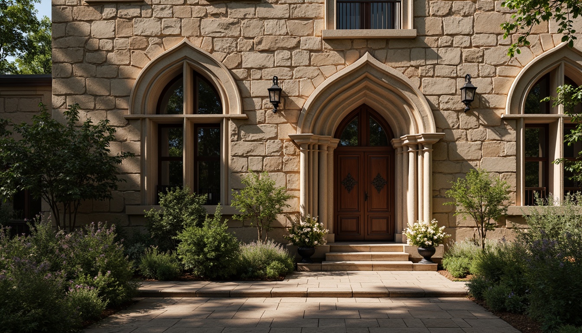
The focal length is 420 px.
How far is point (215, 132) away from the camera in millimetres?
10281

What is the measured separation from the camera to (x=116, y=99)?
991 cm

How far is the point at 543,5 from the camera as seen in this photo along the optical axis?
7.61 meters

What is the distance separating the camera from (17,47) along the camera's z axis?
63.6ft

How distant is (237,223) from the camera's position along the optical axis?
9.73 m

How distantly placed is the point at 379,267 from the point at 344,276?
3.58 feet

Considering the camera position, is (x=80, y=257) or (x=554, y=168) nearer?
(x=80, y=257)

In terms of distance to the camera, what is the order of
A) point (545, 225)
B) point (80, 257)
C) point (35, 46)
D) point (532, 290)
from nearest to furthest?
point (532, 290), point (80, 257), point (545, 225), point (35, 46)

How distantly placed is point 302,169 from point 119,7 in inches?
226

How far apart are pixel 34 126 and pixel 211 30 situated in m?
4.30

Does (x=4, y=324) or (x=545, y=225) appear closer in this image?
(x=4, y=324)

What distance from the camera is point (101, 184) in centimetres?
921

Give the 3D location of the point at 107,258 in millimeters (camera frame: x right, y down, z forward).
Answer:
(-2765, 1387, 6344)

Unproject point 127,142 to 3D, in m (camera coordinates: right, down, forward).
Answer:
(-3.83, -0.57, 9.88)

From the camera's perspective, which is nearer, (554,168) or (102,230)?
(102,230)

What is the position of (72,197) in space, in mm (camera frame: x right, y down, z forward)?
(-4569, 637, 8781)

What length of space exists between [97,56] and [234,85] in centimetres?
332

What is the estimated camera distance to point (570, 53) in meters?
9.55

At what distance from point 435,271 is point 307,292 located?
3.51 metres

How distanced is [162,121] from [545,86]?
9202 mm

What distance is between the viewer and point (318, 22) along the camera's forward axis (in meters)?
9.73

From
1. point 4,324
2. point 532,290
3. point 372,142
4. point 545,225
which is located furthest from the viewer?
point 372,142

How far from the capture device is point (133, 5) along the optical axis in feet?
32.4
